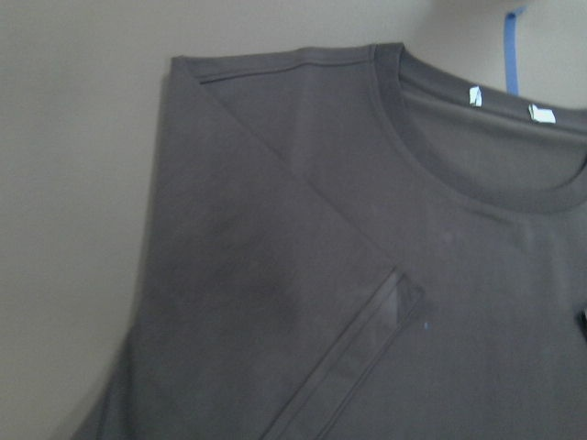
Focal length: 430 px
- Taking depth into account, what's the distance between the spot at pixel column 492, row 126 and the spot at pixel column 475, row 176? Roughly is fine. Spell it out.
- Five centimetres
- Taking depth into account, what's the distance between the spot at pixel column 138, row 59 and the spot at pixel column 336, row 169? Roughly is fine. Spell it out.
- Fourteen centimetres
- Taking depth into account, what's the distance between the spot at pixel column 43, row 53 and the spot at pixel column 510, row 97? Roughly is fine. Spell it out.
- Thirty-two centimetres
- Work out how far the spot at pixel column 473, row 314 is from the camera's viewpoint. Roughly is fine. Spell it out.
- Twenty-six centimetres
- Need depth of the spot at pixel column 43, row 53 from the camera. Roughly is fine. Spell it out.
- Twenty-six centimetres
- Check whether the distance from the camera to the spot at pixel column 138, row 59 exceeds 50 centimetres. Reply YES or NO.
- NO
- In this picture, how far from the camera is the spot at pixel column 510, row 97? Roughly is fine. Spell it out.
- Thirty-two centimetres
